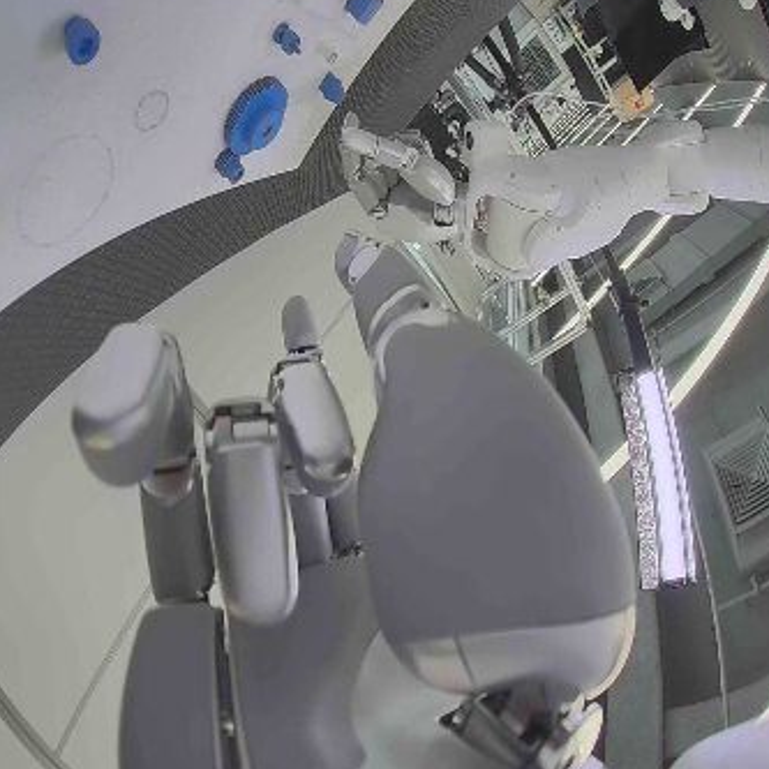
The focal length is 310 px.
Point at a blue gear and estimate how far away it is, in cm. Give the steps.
Pixel: (257, 114)
Endpoints: (237, 154), (274, 79)
Size in the image = √((274 - 237)² + (154 - 79)²) = 84 px
Physical size ≈ 6.0 cm
Depth = focal length · physical size / size in the image = 310 · 6.0 / 84 = 22.1 cm
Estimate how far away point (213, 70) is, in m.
0.152
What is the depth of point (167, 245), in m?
0.265
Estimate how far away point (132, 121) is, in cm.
12.6
